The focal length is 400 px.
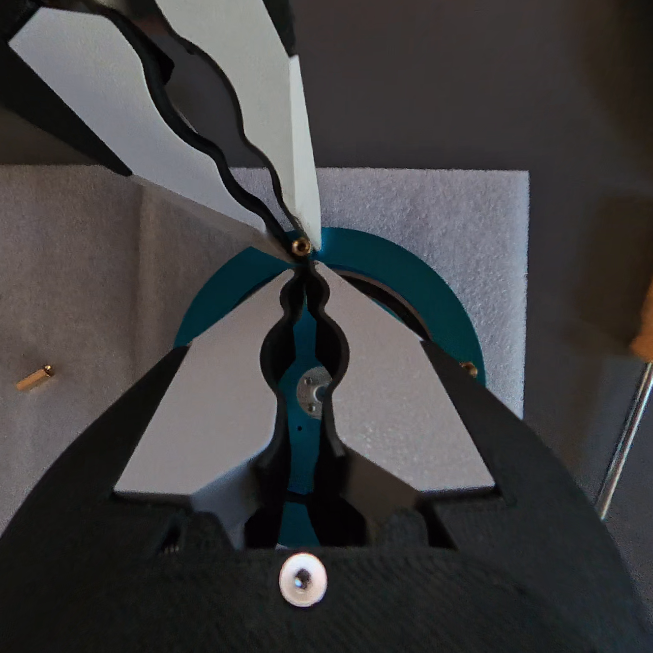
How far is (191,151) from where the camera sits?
0.115 meters

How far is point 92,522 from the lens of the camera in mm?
61

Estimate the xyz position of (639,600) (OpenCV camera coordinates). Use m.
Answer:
(0.041, 0.035, 0.056)

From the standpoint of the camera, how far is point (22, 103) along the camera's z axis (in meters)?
0.100

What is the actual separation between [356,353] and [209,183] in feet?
0.239

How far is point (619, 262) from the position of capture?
0.176 metres

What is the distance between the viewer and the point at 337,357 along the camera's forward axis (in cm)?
9.8

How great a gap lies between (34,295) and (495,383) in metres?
0.214

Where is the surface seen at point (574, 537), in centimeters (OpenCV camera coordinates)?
(3.6, 3.1, 6.2)

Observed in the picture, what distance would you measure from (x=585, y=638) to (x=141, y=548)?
0.187 ft

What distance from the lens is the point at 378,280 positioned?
0.498ft

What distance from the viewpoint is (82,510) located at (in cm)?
6.2

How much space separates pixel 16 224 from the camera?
0.582ft

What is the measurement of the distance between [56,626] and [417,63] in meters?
0.211

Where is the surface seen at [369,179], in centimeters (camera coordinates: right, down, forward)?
(1.9, -6.7, 17.4)

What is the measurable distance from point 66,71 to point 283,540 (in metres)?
0.167

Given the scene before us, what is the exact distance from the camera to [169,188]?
0.392 ft
